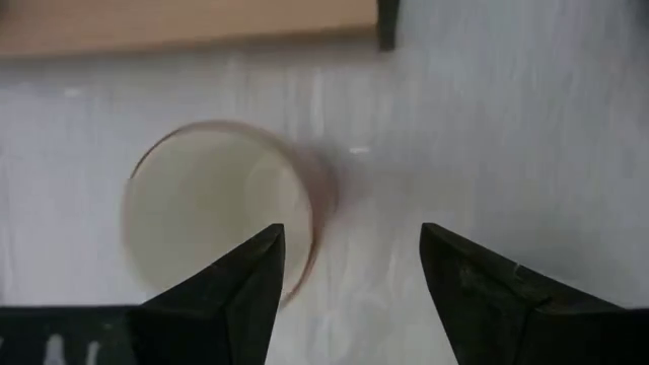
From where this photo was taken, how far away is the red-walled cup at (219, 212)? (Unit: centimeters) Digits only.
15.5
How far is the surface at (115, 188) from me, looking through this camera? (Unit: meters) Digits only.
0.298
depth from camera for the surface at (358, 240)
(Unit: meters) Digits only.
0.264
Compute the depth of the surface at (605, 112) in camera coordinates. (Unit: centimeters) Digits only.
22.5
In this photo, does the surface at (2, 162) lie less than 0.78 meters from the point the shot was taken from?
Yes
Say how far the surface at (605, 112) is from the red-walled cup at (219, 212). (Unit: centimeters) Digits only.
26.2
